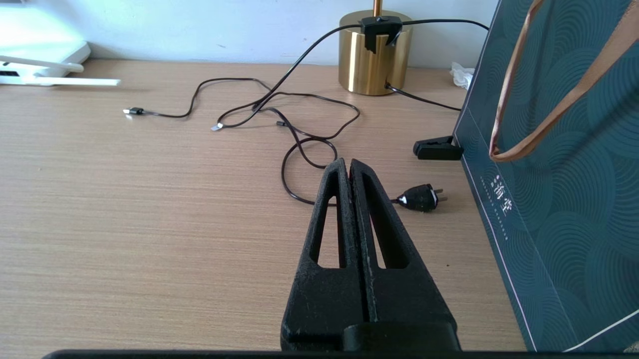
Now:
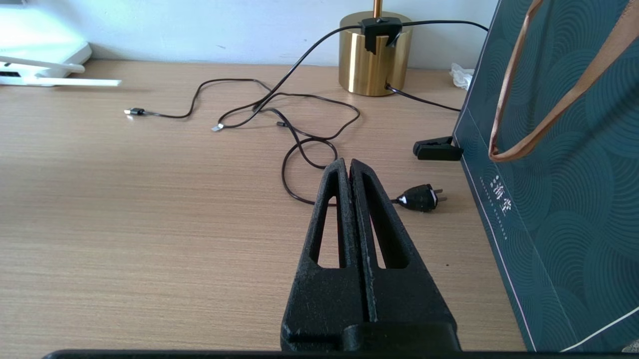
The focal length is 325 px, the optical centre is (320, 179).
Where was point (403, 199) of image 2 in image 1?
[403, 199]
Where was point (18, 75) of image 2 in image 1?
[16, 74]
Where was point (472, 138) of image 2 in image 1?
[472, 138]
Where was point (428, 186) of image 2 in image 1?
[428, 186]
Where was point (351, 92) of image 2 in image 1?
[351, 92]
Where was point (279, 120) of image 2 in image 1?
[279, 120]
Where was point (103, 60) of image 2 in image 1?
[102, 59]
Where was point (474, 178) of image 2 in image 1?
[475, 177]
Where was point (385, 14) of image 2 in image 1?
[385, 13]
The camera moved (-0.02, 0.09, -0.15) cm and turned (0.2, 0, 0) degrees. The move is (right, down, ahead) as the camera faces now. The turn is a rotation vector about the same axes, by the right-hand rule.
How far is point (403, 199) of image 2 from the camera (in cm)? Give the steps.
Match in image 1: (403, 199)
Lens distortion: small
Without the rotation = (403, 199) rotated by (-0.2, 0, 0) degrees = (403, 200)
Parallax in y = 200 - 199 = 1 px, too small to triangulate
Estimated depth ≈ 37.1 cm
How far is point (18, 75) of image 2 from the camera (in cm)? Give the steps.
Match in image 1: (16, 74)
Lens distortion: small
Without the rotation = (16, 74) rotated by (-0.2, 0, 0) degrees = (16, 75)
Parallax in x = 16 - 18 = -2 px, too small to triangulate
Estimated depth ≈ 57.3 cm
